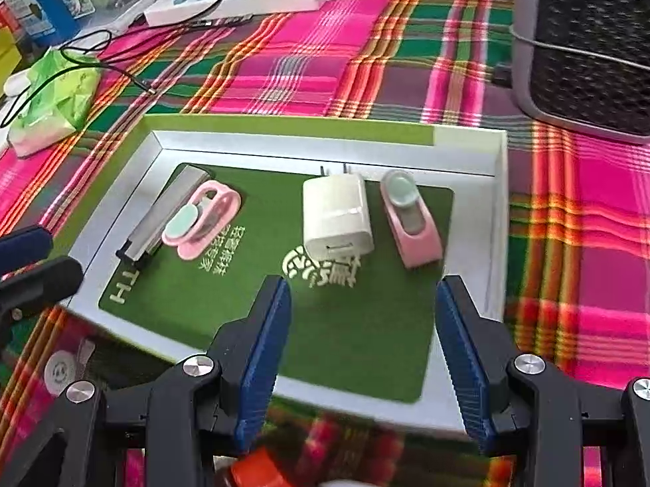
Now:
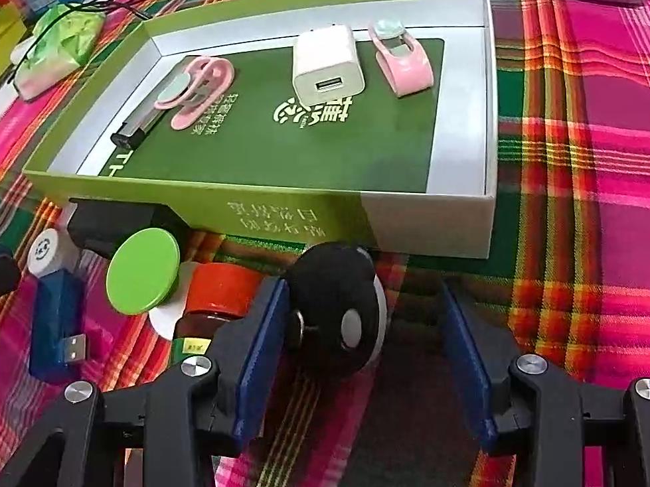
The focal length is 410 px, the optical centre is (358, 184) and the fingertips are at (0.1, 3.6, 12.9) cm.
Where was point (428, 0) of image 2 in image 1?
[442, 148]
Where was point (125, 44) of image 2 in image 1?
[127, 139]
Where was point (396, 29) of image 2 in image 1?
[409, 195]
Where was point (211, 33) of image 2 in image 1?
[215, 140]
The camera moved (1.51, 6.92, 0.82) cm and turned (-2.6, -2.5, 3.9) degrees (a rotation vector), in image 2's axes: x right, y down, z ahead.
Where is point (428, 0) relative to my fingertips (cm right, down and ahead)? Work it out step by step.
Same point in image 1: (442, 148)
Lens distortion: too large to triangulate
Depth by eye ~ 20.6 cm
Right of the camera ~ 3.8 cm
Down from the camera ~ -10.1 cm
Offset = (right, down, depth) - fingertips = (3.8, -10.1, 20.6) - (0.1, 3.6, 12.9) = (3.7, -13.7, 7.7) cm
Between the fingers? no
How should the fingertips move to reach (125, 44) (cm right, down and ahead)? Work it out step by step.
Same point in image 1: (127, 139)
Lens distortion: too large to triangulate
Depth by eye ~ 24.4 cm
Right of the camera ~ -16.6 cm
Down from the camera ~ -10.0 cm
Offset = (right, down, depth) - fingertips = (-16.6, -10.0, 24.4) - (0.1, 3.6, 12.9) = (-16.7, -13.6, 11.5) cm
Between the fingers? no
